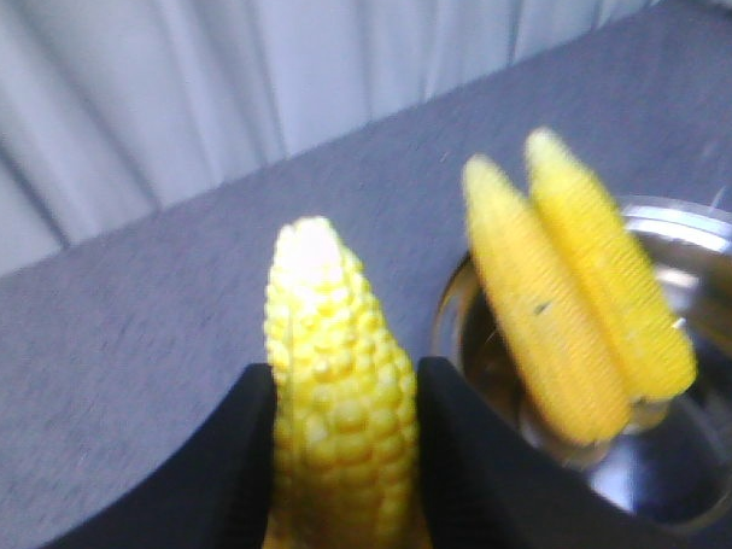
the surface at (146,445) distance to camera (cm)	44.4
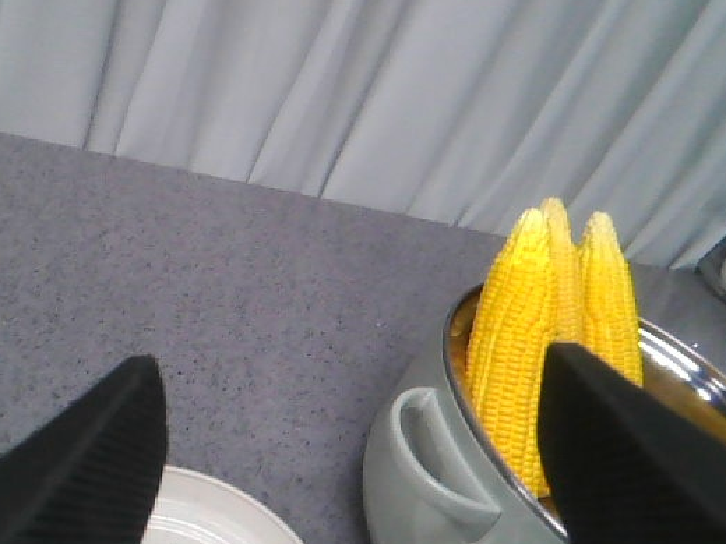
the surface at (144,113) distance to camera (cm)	63.2
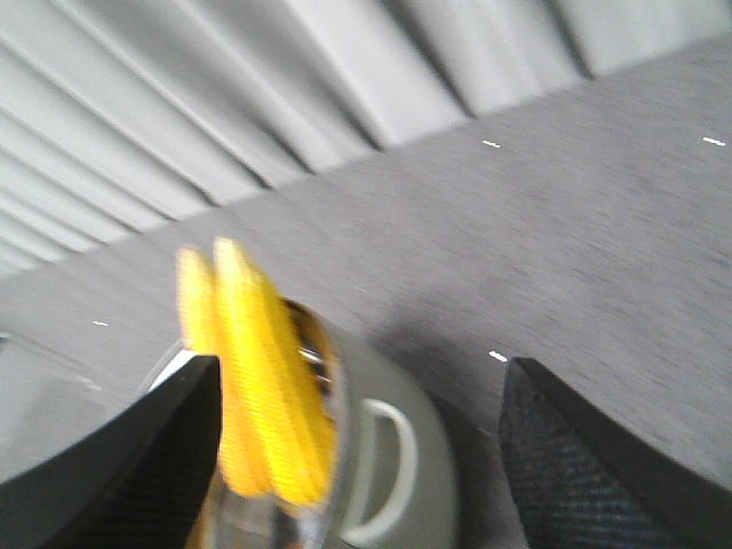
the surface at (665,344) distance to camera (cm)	36.3
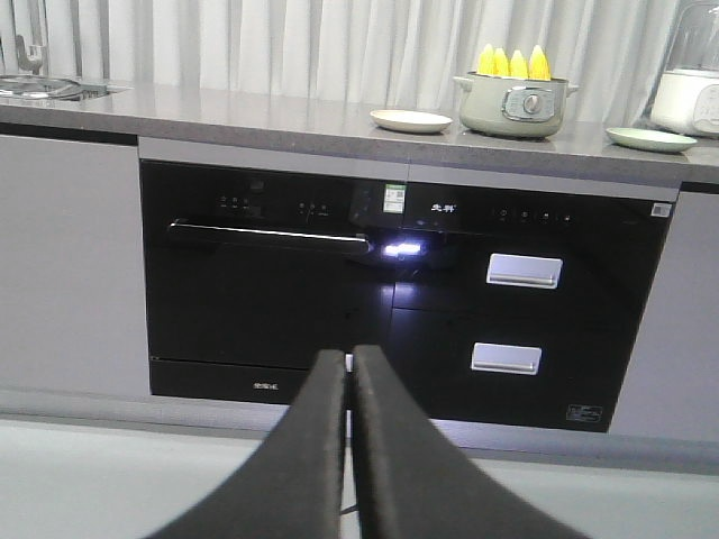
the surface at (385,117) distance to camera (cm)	138.0
